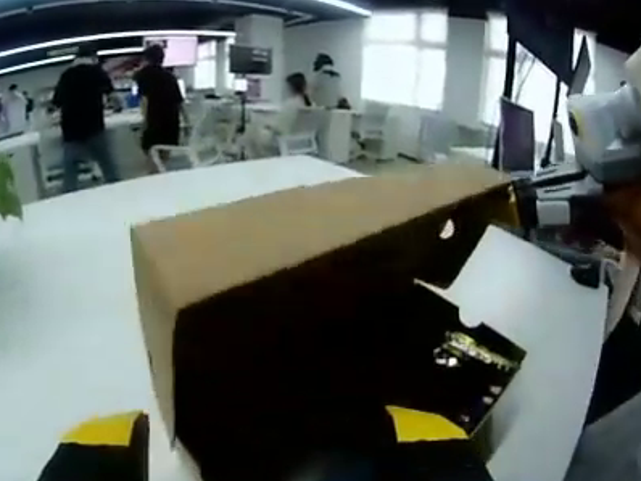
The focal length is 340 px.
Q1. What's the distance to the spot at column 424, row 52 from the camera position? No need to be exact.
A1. Estimated at 463 centimetres.

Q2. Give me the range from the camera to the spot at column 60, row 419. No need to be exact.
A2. I'd estimate 23 centimetres.

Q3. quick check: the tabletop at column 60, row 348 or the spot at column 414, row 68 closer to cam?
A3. The tabletop at column 60, row 348 is closest.

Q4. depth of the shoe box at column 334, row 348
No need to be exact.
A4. 30 centimetres, roughly.

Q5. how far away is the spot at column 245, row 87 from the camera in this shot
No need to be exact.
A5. I'd estimate 354 centimetres.

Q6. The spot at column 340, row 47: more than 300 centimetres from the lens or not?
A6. yes

